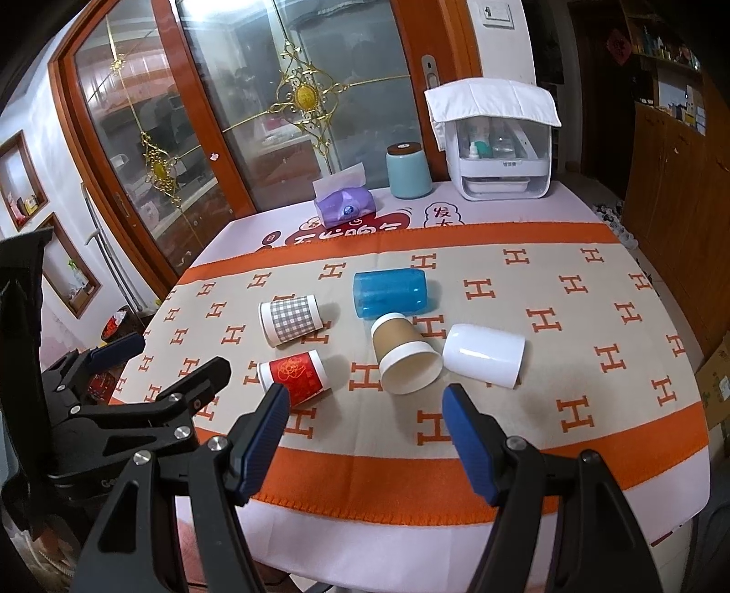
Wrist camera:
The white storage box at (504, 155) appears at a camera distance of 50.2 centimetres.
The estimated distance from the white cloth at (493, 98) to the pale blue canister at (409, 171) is 28.2 centimetres.
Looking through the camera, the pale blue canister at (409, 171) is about 61.6 centimetres away.
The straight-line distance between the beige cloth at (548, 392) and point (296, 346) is 36.0 centimetres.
